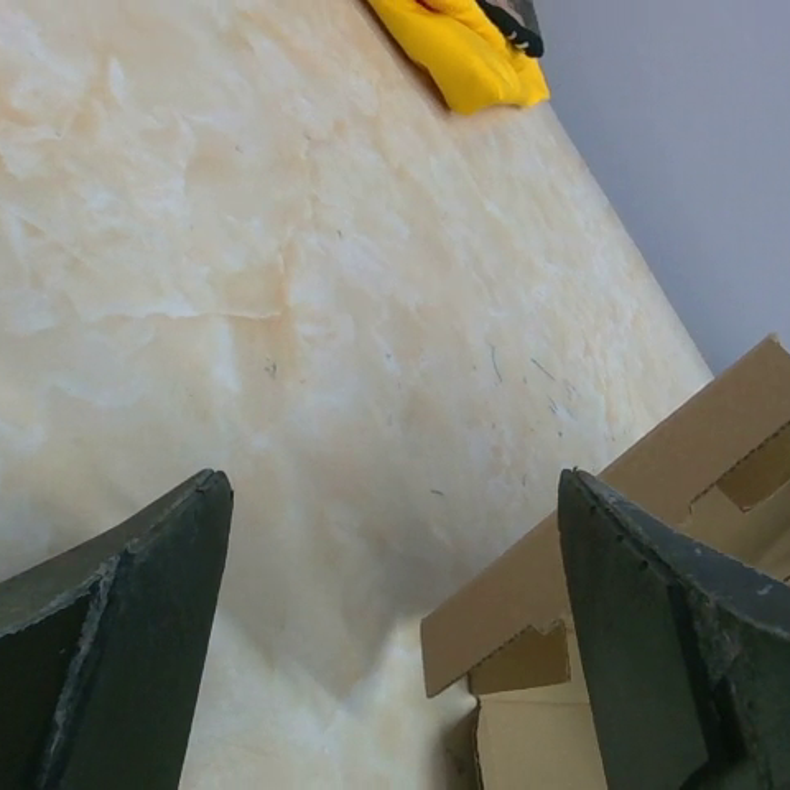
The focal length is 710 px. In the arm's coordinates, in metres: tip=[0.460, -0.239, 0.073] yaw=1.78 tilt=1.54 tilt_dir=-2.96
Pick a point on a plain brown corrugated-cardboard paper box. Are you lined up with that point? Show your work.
Plain brown corrugated-cardboard paper box: pixel (766, 469)
Where the gripper would land if lowered straight down: (234, 569)
Offset right in the picture: about 0.081 m
Offset up in the picture: about 0.016 m
Picture right, in the arm's axes = (cos(yaw), sin(yaw)) = (cos(1.78), sin(1.78)) = (-0.208, 0.978)
Picture up, in the arm's axes = (-sin(yaw), cos(yaw)) = (-0.978, -0.208)
Move = offset right * picture right + offset up * picture up = 0.081 * (-0.208, 0.978) + 0.016 * (-0.978, -0.208) = (-0.032, 0.076) m
Goal = tip + move = (0.460, -0.239) + (-0.032, 0.076) = (0.428, -0.163) m
Distance to move = sqrt((-0.032)^2 + 0.076^2) = 0.082 m
Lined up (within 0.02 m)? 0.082 >= 0.02, so no
